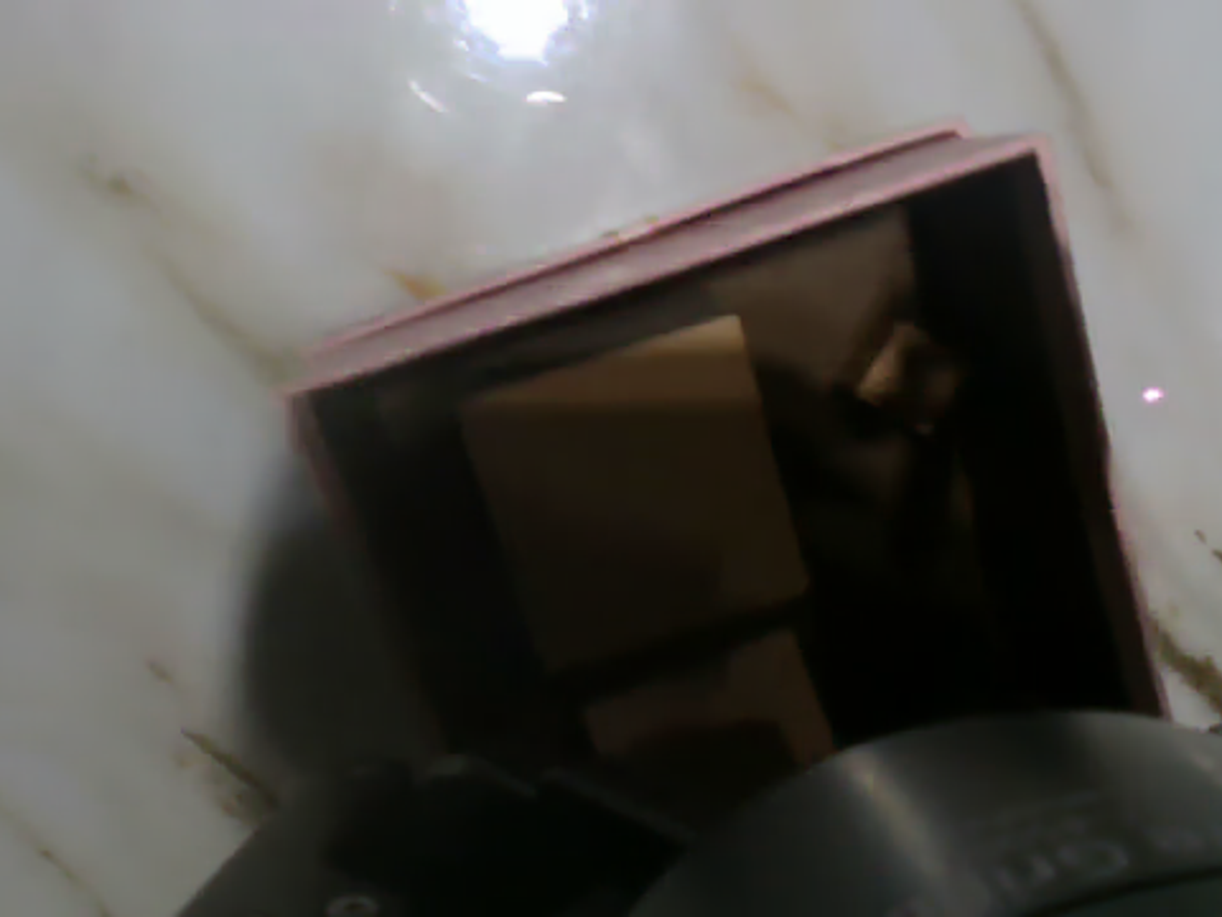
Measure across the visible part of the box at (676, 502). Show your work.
Real size ≈ 14.7 cm
Endpoints: (366, 570), (1097, 411)
Apparent size = √((1097 − 366)² + (570 − 411)²) = 748 px
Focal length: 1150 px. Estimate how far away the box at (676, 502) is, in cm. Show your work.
Depth = focal length × real size / apparent size = 1150 × 14.7 / 748 = 22.6 cm
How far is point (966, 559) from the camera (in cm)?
30.3
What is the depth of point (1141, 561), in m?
0.31
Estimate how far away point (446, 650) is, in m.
0.26
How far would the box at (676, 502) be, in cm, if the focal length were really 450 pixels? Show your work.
Depth = focal length × real size / apparent size = 450 × 14.7 / 748 = 8.8 cm
